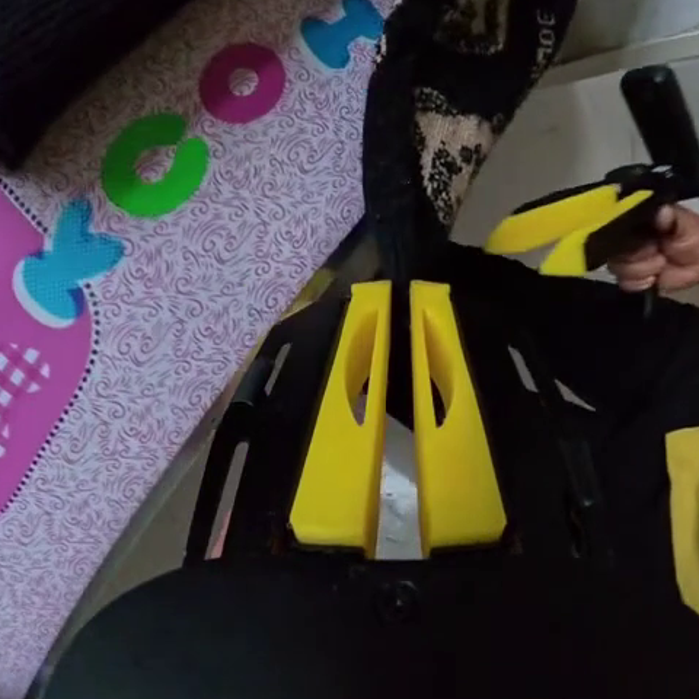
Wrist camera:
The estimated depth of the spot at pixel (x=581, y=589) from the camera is 4.8 centimeters.
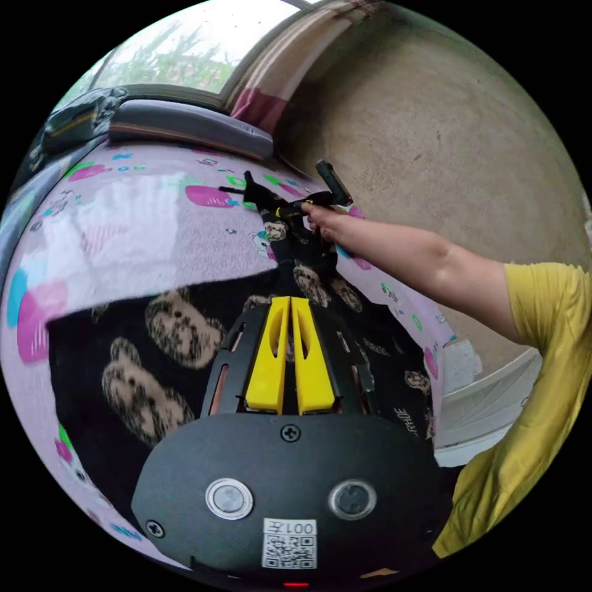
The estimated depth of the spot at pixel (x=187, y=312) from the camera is 18.3 centimeters.
